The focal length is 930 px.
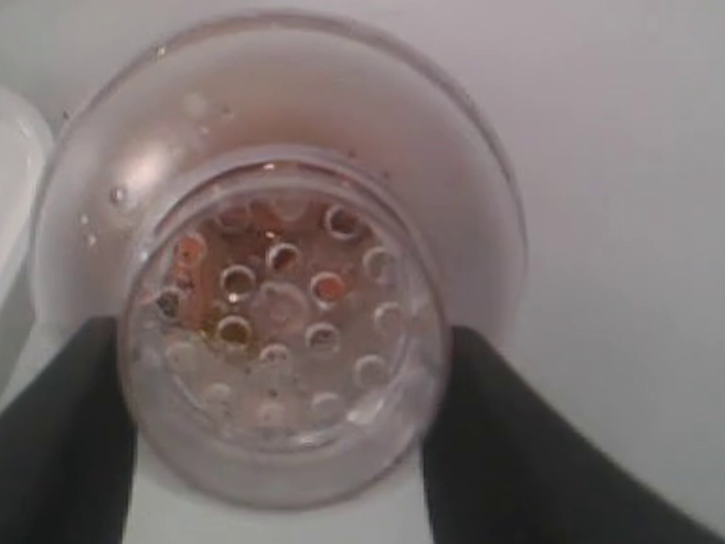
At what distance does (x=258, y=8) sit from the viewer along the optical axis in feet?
1.037

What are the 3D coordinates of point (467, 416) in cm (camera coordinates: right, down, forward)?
(1.2, 1.7, 11.4)

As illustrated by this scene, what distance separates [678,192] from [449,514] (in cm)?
24.7

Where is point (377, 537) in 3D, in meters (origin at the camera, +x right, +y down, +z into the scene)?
(0.004, 0.089, 0.330)

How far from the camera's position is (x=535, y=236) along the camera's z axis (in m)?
0.335

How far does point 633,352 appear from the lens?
13.43 inches

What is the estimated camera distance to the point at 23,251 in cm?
30.8

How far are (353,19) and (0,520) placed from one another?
267 millimetres

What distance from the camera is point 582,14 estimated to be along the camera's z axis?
33.5 cm

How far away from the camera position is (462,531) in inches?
4.68

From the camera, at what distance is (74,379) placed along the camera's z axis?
10.0 centimetres

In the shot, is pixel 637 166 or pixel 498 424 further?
pixel 637 166

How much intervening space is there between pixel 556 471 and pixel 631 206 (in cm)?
26.5

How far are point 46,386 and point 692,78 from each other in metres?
0.298

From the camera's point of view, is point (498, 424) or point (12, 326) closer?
point (498, 424)

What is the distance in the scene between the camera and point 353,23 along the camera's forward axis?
0.307 meters

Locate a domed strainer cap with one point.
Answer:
(279, 305)

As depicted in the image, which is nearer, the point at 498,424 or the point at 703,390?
the point at 498,424
